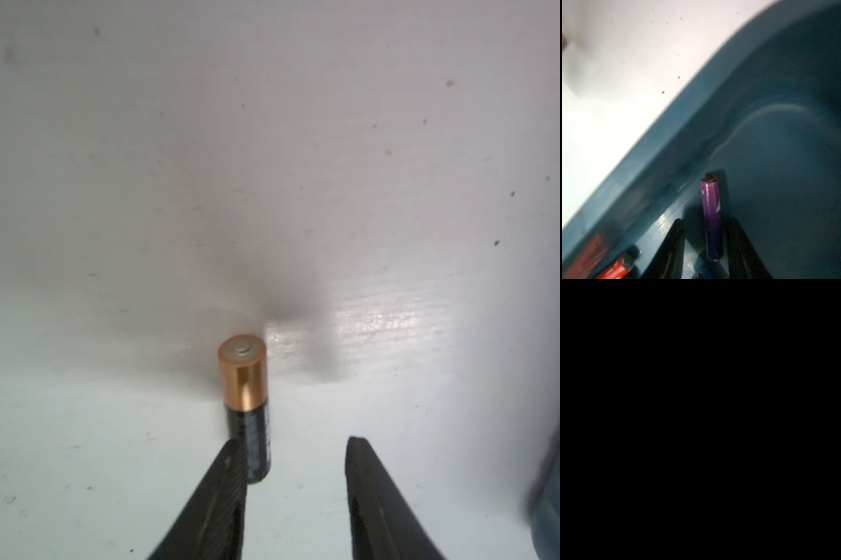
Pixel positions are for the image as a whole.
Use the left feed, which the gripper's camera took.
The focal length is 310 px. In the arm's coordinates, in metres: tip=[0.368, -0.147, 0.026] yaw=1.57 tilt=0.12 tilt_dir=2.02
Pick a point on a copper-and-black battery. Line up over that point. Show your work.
Copper-and-black battery: pixel (243, 388)
Spot straight below the gripper: (296, 408)
Error right in the image ~ -0.016 m
Error up in the image ~ 0.021 m
Image right, in the arm's axes = (cos(yaw), sin(yaw)) = (cos(1.57), sin(1.57)) = (0.001, 1.000)
Image up, in the arm's axes = (-sin(yaw), cos(yaw)) = (-1.000, 0.001)
Move = error right * image right + error up * image up = -0.016 * (0.001, 1.000) + 0.021 * (-1.000, 0.001) = (-0.021, -0.016) m
New position = tip + move = (0.368, -0.147) + (-0.021, -0.016) = (0.347, -0.163) m
Distance to move = sqrt((-0.021)**2 + (-0.016)**2) = 0.026 m
Lined up already (within 0.02 m)? 0.026 >= 0.02, so no
